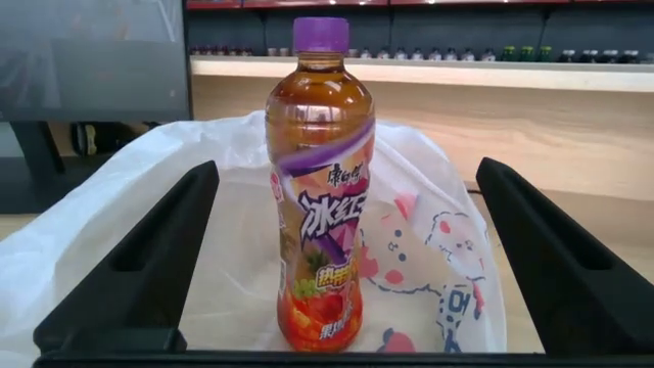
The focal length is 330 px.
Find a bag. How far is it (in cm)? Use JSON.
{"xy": [430, 285], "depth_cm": 28.0}
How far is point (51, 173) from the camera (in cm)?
50.6
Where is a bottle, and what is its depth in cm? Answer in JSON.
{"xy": [319, 106], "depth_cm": 15.1}
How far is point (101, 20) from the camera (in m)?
0.42
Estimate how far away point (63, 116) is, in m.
0.44
